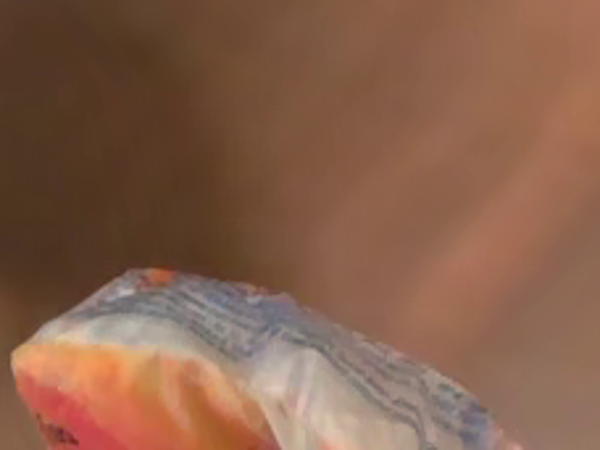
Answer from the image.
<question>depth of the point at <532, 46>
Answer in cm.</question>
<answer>Approx. 19 cm</answer>
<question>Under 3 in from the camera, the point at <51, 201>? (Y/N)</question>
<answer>N</answer>
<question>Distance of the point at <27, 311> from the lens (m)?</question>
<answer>Approx. 0.18 m</answer>
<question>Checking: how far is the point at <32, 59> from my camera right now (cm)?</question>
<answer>Approx. 19 cm</answer>
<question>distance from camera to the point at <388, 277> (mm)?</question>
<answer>Approx. 183 mm</answer>
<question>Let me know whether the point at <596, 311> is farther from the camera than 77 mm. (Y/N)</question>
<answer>Y</answer>
